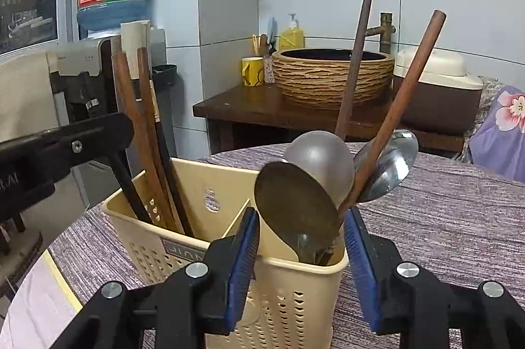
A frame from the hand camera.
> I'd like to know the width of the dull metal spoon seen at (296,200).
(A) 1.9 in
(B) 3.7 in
A
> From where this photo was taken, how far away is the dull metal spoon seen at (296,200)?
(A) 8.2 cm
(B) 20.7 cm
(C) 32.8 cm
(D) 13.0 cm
D
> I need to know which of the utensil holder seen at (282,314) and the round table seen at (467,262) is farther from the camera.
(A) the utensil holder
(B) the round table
B
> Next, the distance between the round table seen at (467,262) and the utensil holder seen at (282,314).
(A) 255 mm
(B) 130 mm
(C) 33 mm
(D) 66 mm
A
